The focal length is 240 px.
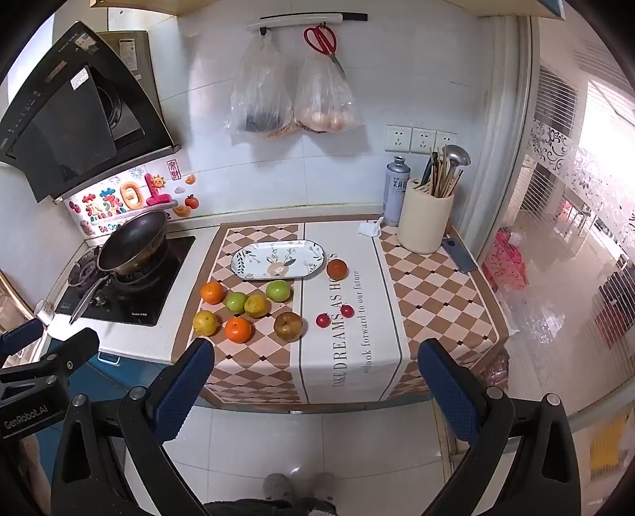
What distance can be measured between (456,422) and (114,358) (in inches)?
36.08

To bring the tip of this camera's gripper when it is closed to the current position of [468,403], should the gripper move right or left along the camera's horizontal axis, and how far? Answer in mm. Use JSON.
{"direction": "right", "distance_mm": 51}

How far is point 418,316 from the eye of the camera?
0.575 metres

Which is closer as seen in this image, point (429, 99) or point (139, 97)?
point (139, 97)

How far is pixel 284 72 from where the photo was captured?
1.668ft

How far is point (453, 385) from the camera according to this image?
0.245 feet

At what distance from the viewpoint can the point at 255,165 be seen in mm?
760

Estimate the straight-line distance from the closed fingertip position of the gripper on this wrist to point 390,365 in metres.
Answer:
0.460

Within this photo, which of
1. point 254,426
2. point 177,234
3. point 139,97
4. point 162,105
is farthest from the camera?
point 254,426

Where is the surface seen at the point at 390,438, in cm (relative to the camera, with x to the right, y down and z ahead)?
(37.2, 84.2, 97.1)

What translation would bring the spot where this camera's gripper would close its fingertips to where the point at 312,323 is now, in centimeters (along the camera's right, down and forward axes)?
(-0.9, 9.3, 45.6)

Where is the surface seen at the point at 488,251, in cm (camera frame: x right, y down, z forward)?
(67.5, -6.9, 78.5)

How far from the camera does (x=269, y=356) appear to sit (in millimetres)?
528

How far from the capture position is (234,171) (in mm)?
770

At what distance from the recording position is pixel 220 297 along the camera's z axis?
630 millimetres

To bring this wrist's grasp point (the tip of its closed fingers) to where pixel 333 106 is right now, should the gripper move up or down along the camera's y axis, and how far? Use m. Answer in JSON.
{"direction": "up", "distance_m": 0.466}

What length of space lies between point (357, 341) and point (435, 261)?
37.4cm

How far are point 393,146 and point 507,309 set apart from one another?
78.0 cm

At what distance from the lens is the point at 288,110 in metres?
0.579

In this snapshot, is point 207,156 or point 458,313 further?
point 207,156

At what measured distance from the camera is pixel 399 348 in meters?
0.520

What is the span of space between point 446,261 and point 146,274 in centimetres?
96.6

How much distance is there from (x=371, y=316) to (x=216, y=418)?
1.081 m

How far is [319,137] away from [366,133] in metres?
0.149

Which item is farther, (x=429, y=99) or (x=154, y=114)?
(x=429, y=99)

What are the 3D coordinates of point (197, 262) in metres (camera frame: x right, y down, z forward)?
(-0.406, -0.024, 0.768)

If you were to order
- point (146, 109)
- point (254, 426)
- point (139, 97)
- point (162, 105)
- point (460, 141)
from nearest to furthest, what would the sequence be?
point (139, 97), point (146, 109), point (162, 105), point (460, 141), point (254, 426)
